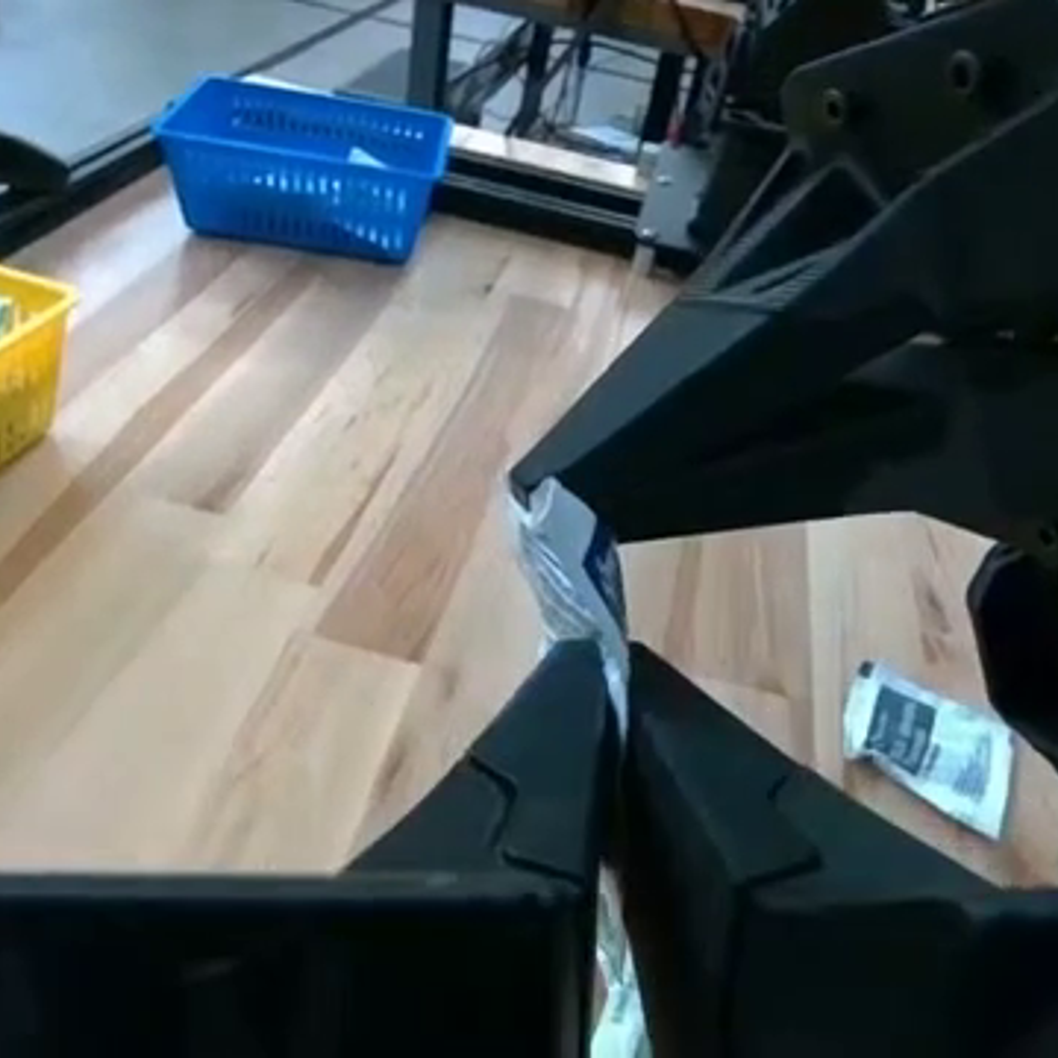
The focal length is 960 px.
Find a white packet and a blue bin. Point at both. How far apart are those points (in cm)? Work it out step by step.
White packet: pixel (930, 739), depth ≈ 32.7 cm
Blue bin: pixel (310, 171), depth ≈ 50.9 cm
Gap across the image ≈ 36.7 cm
Depth gap = 50.9 - 32.7 = 18.2 cm
Distance = √(gap across the image² + depth gap²) = √(36.7² + 18.2²) = 41.0 cm
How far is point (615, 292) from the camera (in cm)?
57.4
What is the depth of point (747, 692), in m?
0.33
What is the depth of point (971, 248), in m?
0.11
